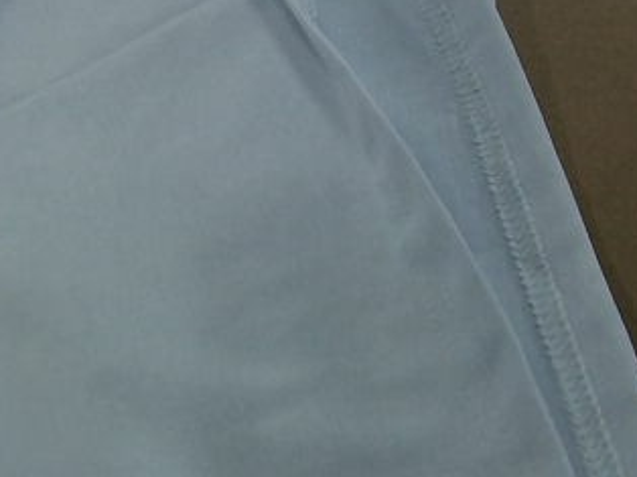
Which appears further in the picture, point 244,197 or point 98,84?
point 98,84

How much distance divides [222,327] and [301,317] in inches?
0.98

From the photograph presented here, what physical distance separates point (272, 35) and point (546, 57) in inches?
3.41

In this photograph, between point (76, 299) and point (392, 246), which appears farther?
point (76, 299)

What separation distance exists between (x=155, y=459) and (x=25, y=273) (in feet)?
0.27

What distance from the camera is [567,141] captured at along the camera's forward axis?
25.6 centimetres

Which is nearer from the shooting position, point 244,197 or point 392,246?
point 392,246

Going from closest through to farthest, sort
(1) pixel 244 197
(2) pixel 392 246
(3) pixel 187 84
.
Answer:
(2) pixel 392 246 < (1) pixel 244 197 < (3) pixel 187 84

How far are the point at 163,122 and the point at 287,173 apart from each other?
0.167 feet

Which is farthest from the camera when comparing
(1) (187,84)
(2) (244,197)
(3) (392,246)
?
(1) (187,84)

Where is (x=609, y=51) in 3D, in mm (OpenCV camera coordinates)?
(79, -51, 258)

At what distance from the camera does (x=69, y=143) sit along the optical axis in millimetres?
317

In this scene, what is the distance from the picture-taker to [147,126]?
1.007ft

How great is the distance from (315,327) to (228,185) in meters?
0.06

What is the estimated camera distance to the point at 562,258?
246 millimetres

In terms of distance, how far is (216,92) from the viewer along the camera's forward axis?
11.83 inches

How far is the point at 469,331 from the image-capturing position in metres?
0.25

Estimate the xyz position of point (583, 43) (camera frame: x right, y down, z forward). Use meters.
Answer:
(0.073, -0.054, 0.262)

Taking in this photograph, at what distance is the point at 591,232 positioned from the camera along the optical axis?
9.69 inches

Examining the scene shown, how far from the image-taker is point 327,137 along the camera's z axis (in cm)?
28.1

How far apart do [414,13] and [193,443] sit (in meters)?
0.14

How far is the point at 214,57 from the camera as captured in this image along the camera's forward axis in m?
0.30

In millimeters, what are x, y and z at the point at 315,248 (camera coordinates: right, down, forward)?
(-1, 3, 272)
